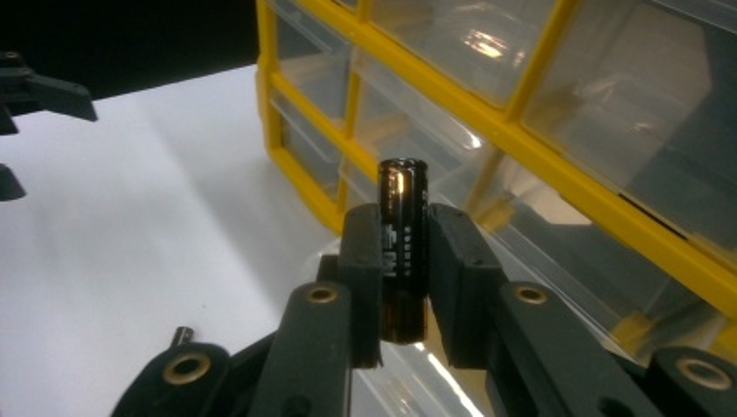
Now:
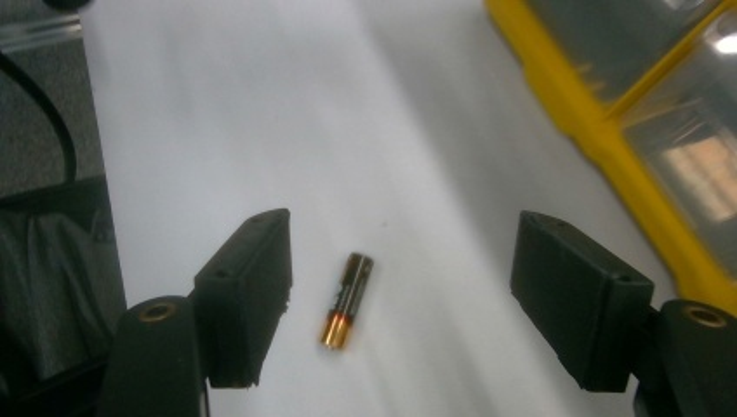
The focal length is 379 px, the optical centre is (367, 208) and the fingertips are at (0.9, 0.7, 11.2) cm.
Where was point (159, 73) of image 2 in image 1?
[32, 236]
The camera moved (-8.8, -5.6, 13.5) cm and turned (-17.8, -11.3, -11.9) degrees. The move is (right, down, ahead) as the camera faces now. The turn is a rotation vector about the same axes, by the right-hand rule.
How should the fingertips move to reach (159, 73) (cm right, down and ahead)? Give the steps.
In image 1: (32, 236)
Lens distortion: small, but there's too little parallax to triangulate reliably
Estimated depth ≈ 24.9 cm
Right of the camera = (x - centre x) * depth / focal length = (159 - 367) * 24.9 / 379 = -13.7 cm
Down from the camera = (y - centre y) * depth / focal length = (73 - 208) * 24.9 / 379 = -8.9 cm
From the fingertips = (right, down, depth) - fingertips = (-13.7, -8.9, 24.9) - (0.9, 0.7, 11.2) = (-14.6, -9.6, 13.7) cm
Is that point where the fingertips would close? no
